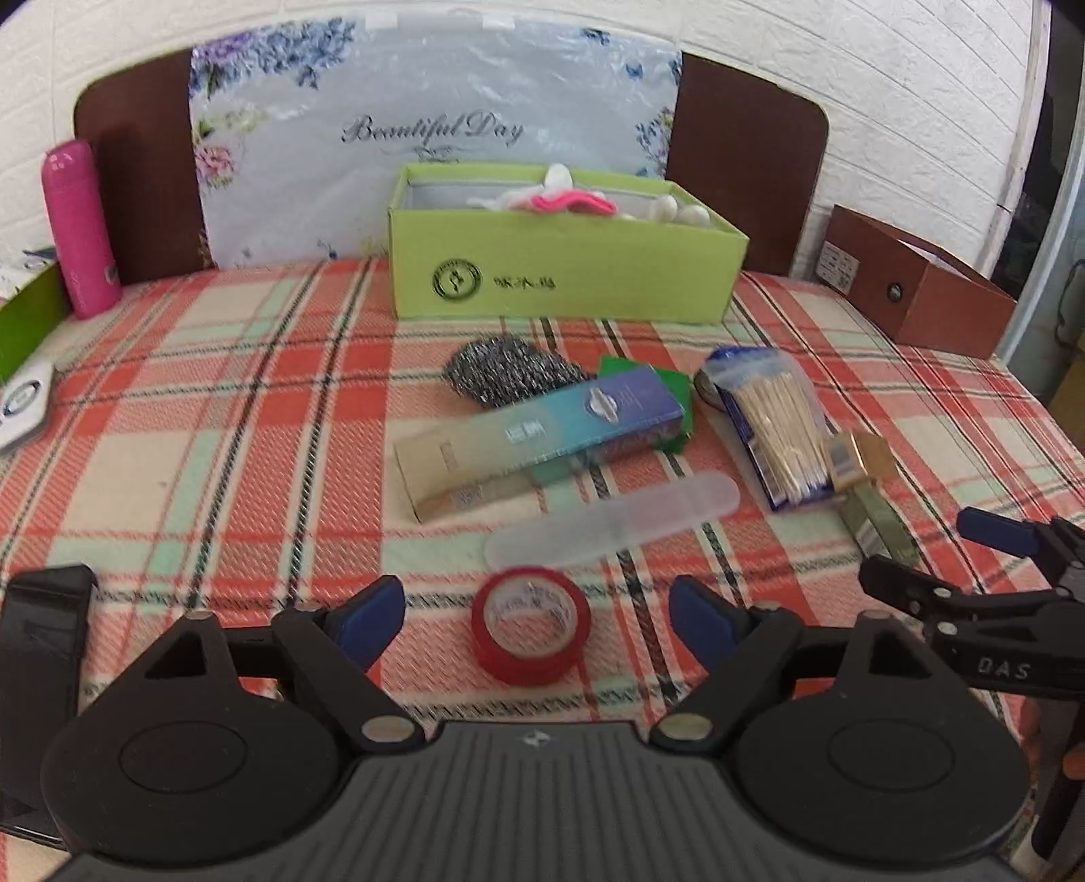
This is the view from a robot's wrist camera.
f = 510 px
- the red tape roll at pixel 521,589 physical width: 2 inches
- dist the red tape roll at pixel 521,589 to the green box at pixel 461,261: 10 inches
- the red tape roll at pixel 521,589 depth value: 8 inches
